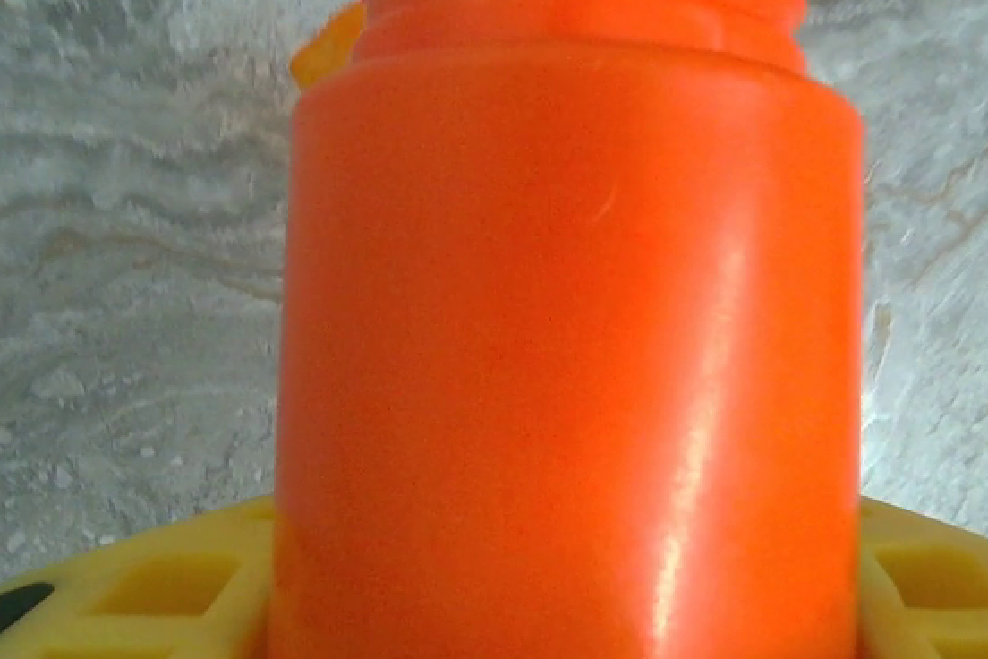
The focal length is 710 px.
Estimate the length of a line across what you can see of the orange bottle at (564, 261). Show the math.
Actual span ~ 5.1 cm
Edge pixels: (287, 258), (862, 265)
Apparent span = sqrt((862 - 287)**2 + (265 - 258)**2) = 575 px
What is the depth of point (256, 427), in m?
0.172
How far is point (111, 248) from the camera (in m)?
0.173
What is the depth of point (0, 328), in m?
0.164
